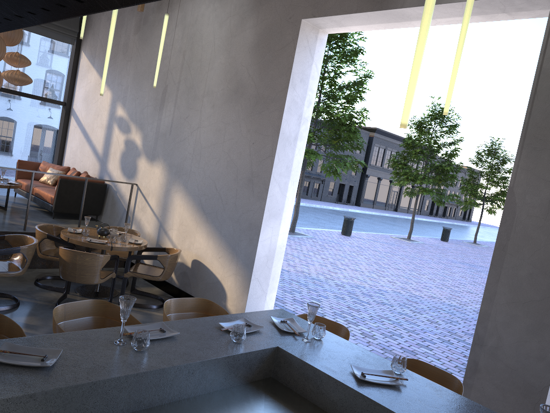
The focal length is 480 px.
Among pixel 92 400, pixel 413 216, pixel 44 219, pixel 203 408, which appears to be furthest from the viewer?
pixel 413 216

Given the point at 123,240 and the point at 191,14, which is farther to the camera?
the point at 191,14

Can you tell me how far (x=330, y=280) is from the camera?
10.2 metres

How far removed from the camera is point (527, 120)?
3.74 metres

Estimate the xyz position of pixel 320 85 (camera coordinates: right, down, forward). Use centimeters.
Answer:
(148, -392, 1540)

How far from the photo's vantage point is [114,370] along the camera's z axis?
2.03 metres

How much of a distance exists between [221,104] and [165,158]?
4.63 ft

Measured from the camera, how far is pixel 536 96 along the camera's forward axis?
12.1ft

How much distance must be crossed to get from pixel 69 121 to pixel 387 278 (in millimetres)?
8100

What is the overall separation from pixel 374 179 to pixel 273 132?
145 ft

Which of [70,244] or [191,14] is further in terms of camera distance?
[191,14]

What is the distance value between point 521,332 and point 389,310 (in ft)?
16.9

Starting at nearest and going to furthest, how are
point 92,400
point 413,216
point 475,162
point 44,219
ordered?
point 92,400, point 44,219, point 413,216, point 475,162

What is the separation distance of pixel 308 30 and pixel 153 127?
124 inches

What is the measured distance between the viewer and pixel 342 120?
47.8 feet

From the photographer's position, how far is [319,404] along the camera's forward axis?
2.44m

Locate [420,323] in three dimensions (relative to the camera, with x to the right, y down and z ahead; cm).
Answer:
(251, 201, 820)

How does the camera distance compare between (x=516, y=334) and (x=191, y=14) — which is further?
(x=191, y=14)

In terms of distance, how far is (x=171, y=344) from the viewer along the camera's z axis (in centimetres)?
241

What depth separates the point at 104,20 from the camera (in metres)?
9.10

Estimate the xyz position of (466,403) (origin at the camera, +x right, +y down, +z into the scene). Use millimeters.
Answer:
(965, 992, 2401)

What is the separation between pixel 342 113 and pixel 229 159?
9930 mm

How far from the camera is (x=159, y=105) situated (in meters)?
7.49
